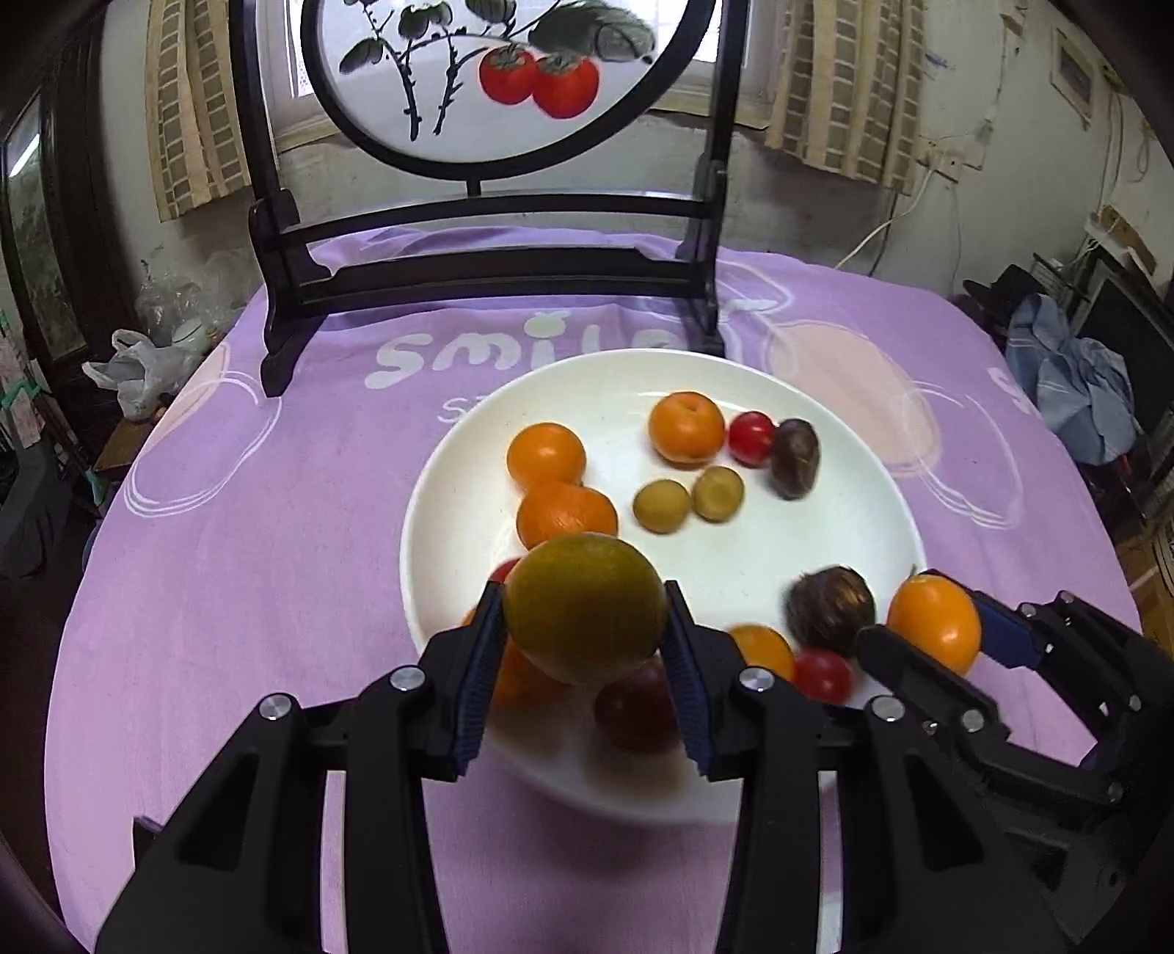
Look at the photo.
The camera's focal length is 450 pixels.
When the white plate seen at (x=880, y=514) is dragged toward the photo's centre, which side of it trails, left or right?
right
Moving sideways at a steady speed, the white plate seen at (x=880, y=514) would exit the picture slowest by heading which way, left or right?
left
